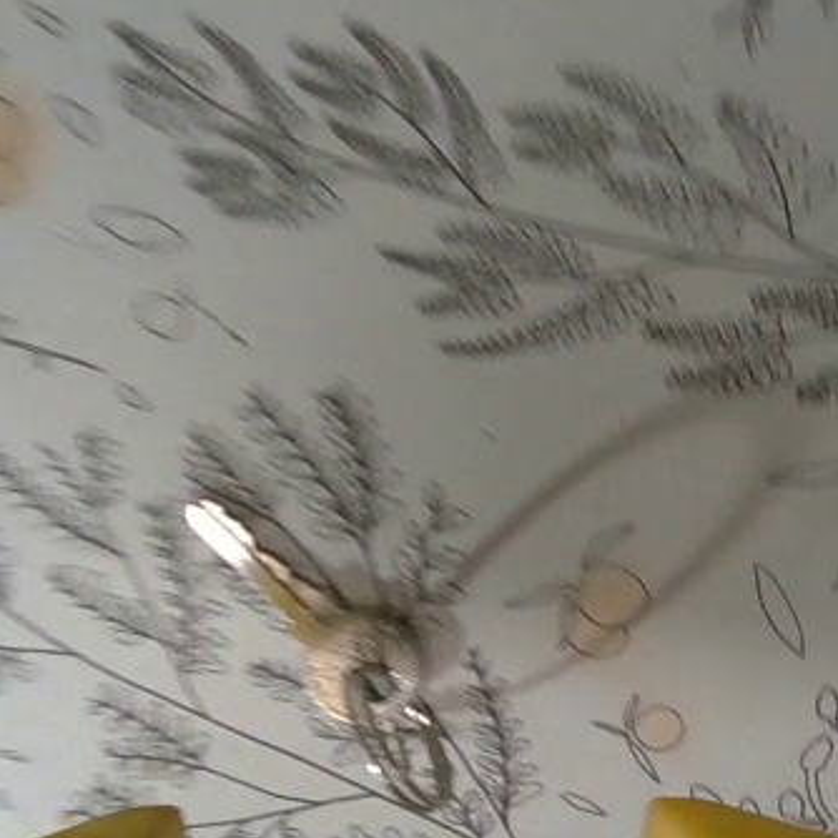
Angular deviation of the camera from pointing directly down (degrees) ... 13
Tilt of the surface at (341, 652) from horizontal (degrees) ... 2
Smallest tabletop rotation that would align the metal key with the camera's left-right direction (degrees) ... 56
